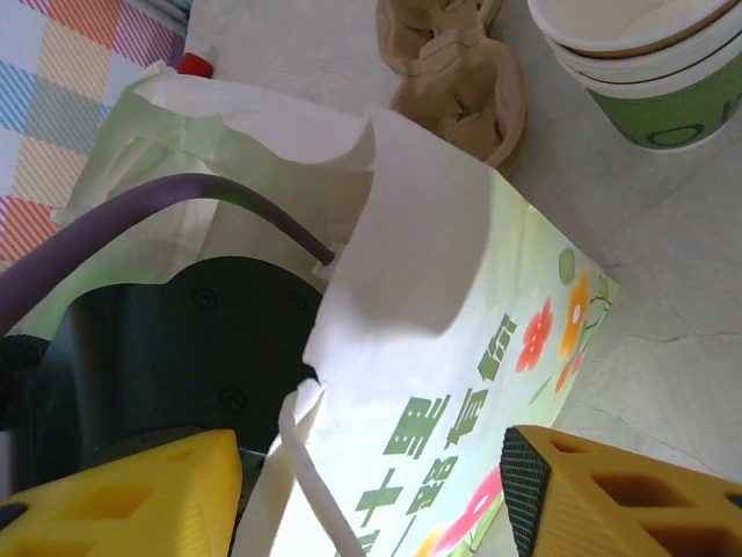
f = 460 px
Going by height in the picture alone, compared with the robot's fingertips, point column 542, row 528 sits lower.
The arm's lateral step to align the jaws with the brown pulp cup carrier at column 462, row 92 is 2.7 inches right.
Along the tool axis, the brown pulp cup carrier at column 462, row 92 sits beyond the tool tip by 11.8 inches.
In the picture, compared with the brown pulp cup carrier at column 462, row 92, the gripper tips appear lower.
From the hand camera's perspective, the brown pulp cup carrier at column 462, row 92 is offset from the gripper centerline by 1.9 inches up.
